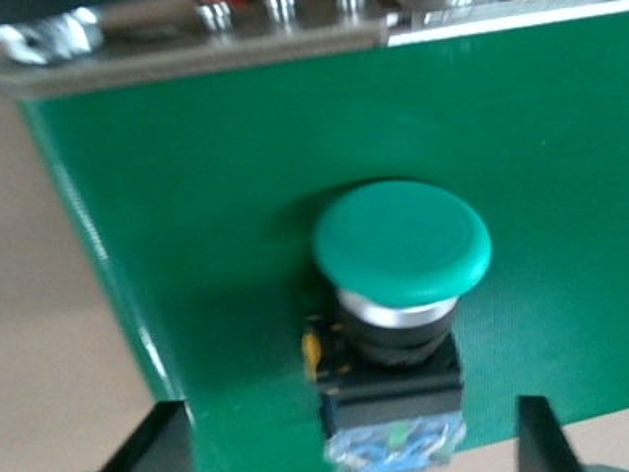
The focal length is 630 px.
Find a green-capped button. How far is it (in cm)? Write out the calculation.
Pixel: (402, 244)
Edges: (313, 244), (489, 244)
Apparent span = 489 - 313 = 176 px
Physical span: about 4.2 cm
Depth = focal length * physical span / apparent span = 630 * 4.2 / 176 = 15.0 cm
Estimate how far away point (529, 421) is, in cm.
13.8
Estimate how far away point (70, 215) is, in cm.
14.2
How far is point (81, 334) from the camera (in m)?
0.24
